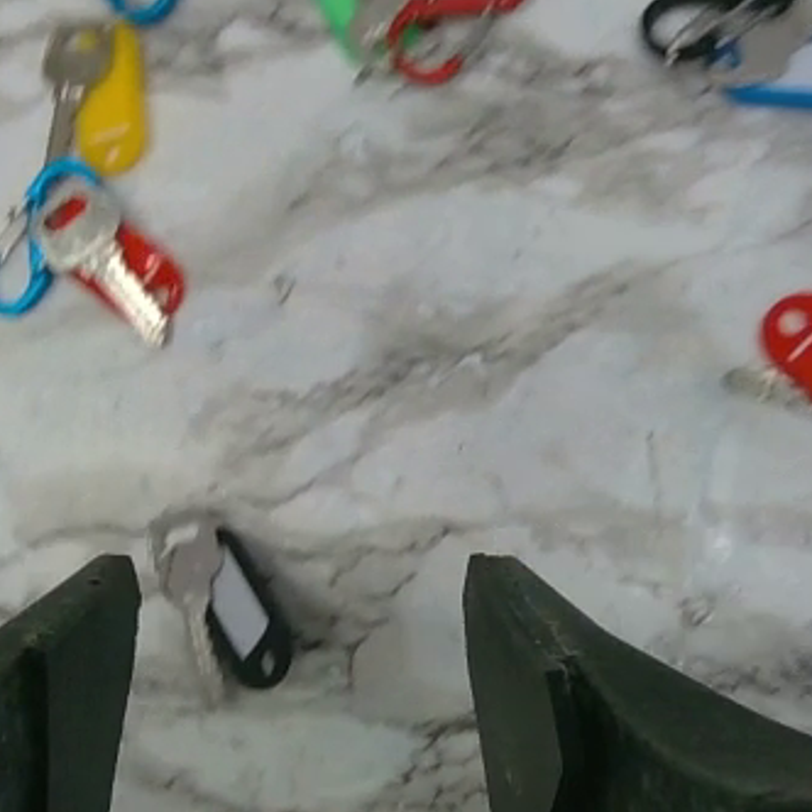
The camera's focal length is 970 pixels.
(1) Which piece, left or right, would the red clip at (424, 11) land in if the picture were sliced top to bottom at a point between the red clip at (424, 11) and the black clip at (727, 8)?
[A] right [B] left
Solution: [B] left
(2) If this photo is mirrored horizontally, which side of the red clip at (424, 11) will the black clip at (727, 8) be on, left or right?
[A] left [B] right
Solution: [A] left
